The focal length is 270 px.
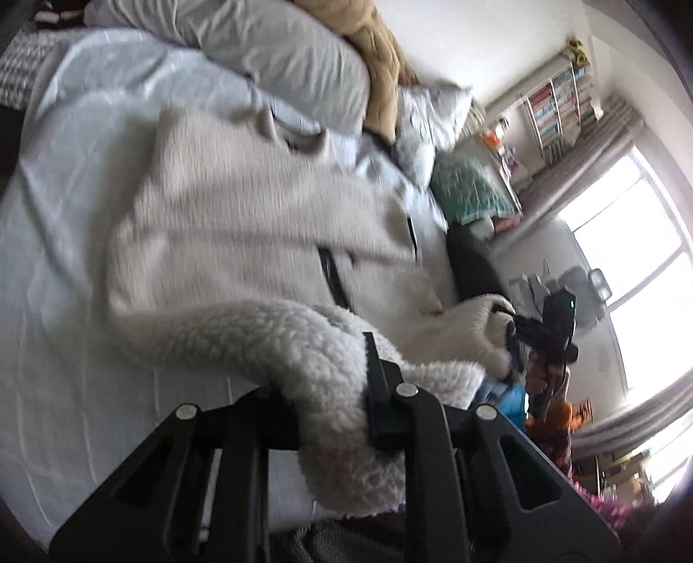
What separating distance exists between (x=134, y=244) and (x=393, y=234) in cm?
49.2

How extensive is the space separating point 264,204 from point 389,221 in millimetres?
319

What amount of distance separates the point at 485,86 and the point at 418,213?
121.3 centimetres

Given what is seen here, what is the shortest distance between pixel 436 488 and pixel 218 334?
8.8cm

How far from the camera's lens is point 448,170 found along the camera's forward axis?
1.024m

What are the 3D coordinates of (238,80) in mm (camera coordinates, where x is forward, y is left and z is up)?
(449, 222, 441)

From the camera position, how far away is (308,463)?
7.0 centimetres

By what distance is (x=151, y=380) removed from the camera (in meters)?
0.171

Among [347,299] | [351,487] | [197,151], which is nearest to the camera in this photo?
[351,487]

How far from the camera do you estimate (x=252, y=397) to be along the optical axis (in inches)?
3.11

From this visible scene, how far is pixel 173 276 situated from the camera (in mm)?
225

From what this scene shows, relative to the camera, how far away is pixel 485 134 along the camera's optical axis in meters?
1.345

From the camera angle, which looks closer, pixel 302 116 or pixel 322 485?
pixel 322 485

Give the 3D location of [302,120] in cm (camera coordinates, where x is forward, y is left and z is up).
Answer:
(56.6, 8.3, 37.9)

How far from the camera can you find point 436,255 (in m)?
0.693

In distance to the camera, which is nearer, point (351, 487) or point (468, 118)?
point (351, 487)

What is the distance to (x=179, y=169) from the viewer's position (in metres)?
0.274

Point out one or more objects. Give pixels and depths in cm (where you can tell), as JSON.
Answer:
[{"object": "pale bed sheet", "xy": [56, 277]}, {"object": "white fleece jacket", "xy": [243, 225], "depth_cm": 31.3}, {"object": "bright window", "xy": [633, 269]}]
